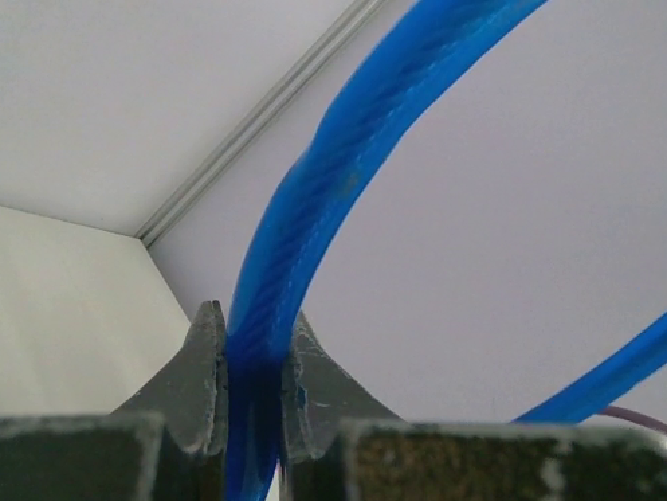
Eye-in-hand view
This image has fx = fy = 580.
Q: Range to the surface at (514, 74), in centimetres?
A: 84.4
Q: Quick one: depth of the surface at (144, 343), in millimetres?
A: 797
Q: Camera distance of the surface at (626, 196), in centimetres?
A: 77.5
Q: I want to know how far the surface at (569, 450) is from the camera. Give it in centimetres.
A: 3.6
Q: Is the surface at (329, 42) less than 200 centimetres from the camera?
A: Yes
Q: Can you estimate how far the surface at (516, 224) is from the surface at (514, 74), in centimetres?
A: 21.5
